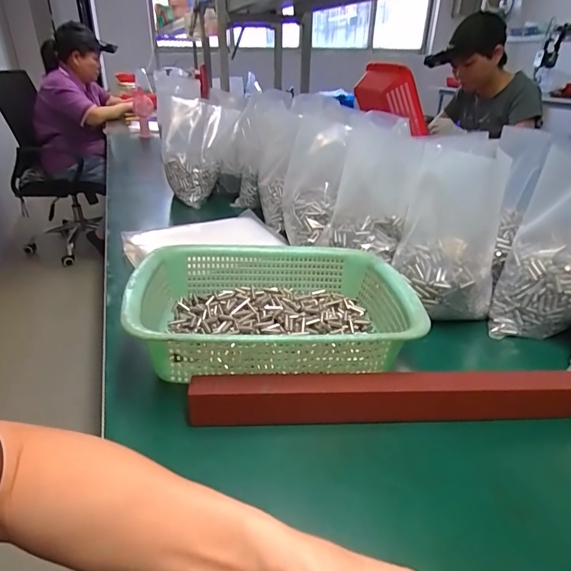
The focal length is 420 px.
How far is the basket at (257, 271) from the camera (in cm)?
47.0
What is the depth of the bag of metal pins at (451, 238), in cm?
53.1
